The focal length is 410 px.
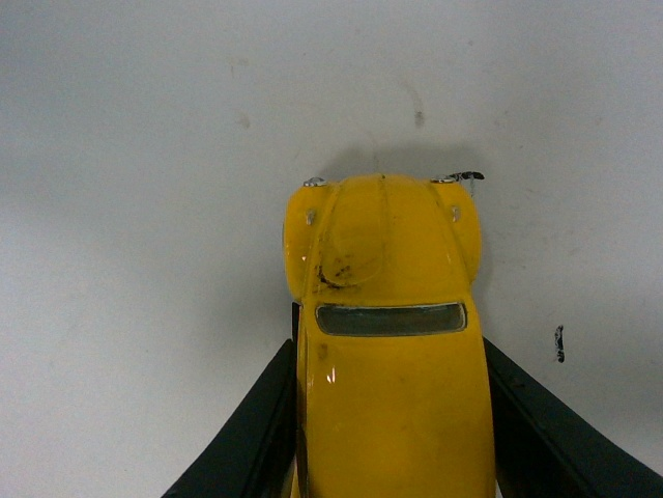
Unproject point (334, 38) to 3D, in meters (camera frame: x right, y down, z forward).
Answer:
(0.001, -0.065, 0.124)

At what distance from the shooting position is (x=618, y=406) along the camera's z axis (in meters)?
0.106

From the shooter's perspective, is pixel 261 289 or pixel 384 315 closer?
pixel 384 315

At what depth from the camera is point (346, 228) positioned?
88 millimetres

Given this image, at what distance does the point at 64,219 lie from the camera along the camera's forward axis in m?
0.116

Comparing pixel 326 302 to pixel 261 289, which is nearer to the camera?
pixel 326 302

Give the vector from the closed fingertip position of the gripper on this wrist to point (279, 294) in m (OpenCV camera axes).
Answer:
(-0.022, -0.012, 0.009)

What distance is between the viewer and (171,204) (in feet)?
0.378

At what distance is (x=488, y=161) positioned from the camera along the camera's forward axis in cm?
11.7

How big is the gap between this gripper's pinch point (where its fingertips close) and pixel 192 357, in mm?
46

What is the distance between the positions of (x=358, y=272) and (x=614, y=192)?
3.27 inches

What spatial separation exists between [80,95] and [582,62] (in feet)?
0.495

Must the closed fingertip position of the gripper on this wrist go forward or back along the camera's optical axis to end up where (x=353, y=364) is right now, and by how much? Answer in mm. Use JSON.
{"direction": "back", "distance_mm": 23}

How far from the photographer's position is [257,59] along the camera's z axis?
4.82 inches

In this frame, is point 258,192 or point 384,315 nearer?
point 384,315

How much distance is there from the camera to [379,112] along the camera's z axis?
11.9 cm

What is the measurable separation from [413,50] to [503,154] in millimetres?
41

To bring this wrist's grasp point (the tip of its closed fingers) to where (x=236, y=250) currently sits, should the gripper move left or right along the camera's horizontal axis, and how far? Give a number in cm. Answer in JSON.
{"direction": "left", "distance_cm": 3.4}

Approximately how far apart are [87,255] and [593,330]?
0.139m

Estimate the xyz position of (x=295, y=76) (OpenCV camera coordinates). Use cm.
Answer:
(-1.1, -5.2, 12.1)

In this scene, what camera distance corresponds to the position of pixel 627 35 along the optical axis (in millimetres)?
124

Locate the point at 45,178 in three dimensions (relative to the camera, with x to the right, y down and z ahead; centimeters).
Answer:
(-8.3, -2.2, 11.8)

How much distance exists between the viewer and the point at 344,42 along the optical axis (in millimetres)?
123

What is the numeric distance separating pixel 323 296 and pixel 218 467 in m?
0.036

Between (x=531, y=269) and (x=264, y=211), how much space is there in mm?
75
